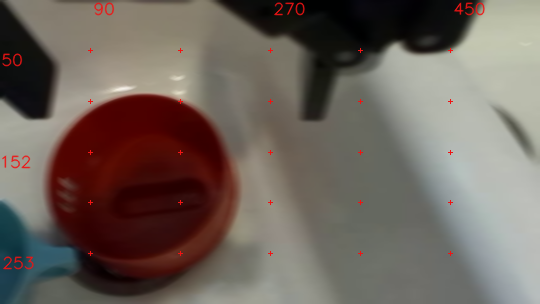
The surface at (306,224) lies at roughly 0.341 m from the camera.
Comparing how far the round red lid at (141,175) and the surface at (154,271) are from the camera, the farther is the round red lid at (141,175).
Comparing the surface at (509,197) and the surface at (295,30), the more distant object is the surface at (509,197).
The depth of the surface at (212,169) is 0.359 m.
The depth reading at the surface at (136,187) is 0.352 m.
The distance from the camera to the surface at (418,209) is 0.221 m.
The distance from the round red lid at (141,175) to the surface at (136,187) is 0.011 m.
